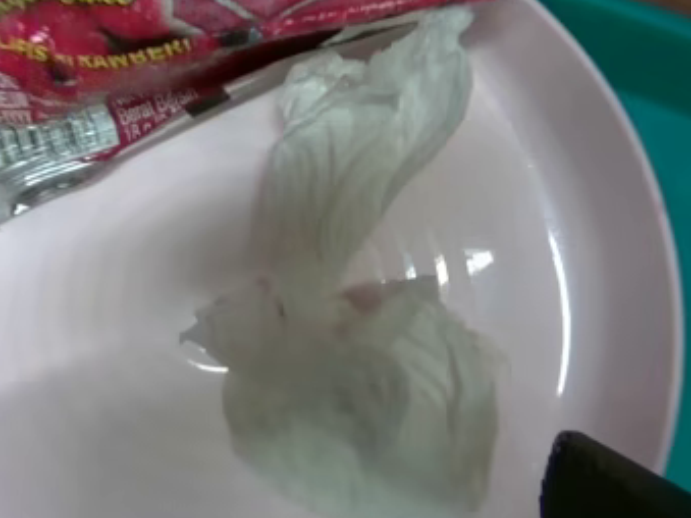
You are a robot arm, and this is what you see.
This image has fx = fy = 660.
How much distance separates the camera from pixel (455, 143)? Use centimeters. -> ~15.4 centimeters
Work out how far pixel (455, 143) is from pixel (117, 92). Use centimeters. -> ~7.7 centimeters
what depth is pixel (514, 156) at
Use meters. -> ~0.150 meters
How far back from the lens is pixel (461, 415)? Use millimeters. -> ~152 millimeters
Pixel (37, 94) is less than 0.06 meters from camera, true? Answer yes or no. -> no
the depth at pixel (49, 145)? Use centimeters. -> ~15.0 centimeters
